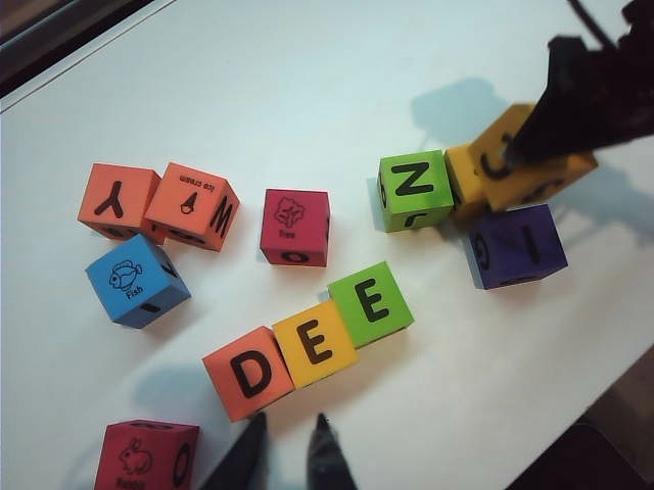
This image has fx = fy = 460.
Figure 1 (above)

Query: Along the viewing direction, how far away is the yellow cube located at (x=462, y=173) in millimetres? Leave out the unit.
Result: 374
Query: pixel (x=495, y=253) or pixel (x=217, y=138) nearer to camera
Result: pixel (x=495, y=253)
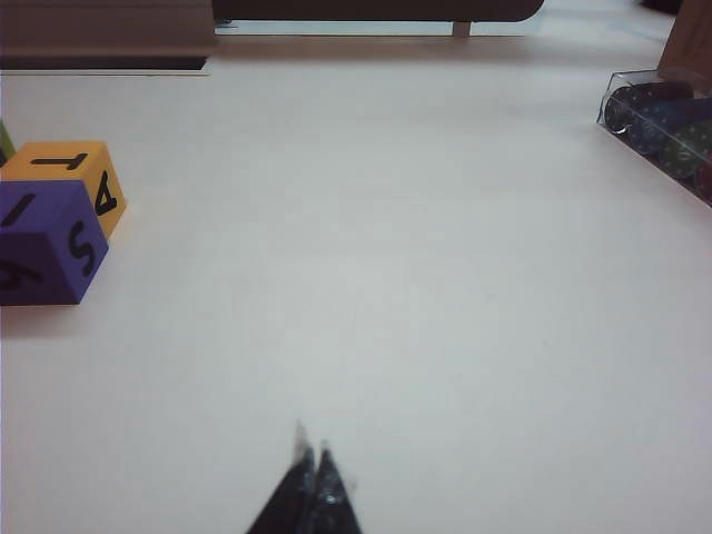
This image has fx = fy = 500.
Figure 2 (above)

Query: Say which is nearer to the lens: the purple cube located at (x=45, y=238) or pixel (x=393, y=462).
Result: pixel (x=393, y=462)
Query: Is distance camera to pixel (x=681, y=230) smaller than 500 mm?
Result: yes
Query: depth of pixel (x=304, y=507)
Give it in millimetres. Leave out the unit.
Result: 83
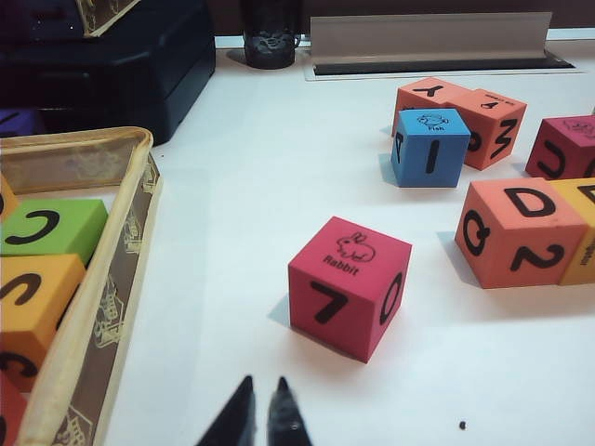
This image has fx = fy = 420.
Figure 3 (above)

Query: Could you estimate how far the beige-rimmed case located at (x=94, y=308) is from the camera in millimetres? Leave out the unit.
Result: 204
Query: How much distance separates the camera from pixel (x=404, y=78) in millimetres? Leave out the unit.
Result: 579
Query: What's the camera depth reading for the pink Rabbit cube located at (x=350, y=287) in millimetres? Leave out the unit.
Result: 209
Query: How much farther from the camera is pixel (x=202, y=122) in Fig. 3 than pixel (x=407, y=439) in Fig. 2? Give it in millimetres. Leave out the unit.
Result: 253
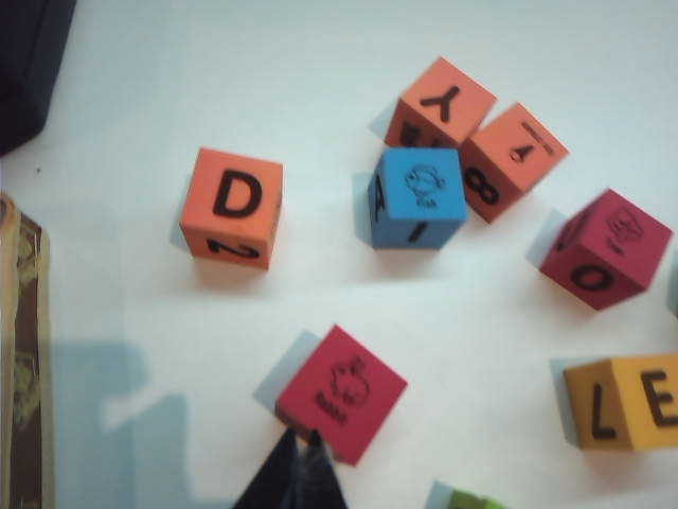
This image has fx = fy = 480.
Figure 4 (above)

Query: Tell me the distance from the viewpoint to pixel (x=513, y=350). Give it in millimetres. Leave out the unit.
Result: 324
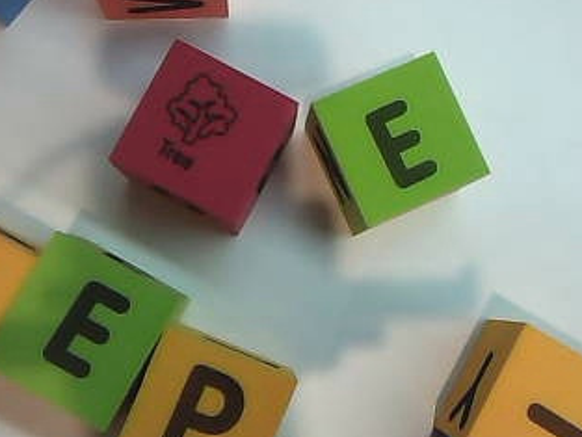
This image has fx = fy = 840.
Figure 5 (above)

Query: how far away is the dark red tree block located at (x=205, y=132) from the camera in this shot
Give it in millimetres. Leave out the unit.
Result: 303
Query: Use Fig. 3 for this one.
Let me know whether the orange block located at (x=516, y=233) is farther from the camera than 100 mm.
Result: yes
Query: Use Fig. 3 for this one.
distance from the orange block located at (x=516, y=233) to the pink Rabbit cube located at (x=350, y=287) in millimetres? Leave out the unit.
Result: 110
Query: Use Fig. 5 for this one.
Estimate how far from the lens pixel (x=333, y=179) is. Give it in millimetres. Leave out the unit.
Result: 337
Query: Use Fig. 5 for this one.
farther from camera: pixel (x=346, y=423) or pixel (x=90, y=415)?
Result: pixel (x=346, y=423)
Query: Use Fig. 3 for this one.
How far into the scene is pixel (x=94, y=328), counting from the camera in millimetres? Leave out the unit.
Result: 202
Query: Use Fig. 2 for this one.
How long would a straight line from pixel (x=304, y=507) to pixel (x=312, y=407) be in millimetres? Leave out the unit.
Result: 154
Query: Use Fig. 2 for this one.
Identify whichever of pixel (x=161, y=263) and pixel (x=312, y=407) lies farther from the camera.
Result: pixel (x=161, y=263)
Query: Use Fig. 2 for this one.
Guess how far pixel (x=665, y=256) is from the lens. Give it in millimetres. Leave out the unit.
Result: 326
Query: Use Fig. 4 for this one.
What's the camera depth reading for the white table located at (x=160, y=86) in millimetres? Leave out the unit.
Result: 358
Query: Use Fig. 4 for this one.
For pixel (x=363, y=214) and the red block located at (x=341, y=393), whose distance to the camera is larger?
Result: pixel (x=363, y=214)
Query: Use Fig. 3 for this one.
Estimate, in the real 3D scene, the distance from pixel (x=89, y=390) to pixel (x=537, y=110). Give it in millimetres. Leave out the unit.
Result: 519
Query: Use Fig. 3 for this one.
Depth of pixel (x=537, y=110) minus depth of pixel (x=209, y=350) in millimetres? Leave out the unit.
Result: 254
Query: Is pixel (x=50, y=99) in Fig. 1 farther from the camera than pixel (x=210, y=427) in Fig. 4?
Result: yes
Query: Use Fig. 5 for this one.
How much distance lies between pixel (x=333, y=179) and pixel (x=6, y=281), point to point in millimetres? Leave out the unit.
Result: 126
